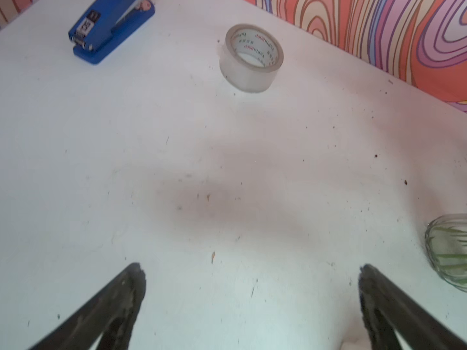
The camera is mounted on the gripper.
<question>To place the tape roll at the blue stapler, which direction across the image would it travel, left or right?</question>
<answer>Left</answer>
<question>Is the tape roll thinner than 0.16 m in width?</question>
<answer>Yes</answer>
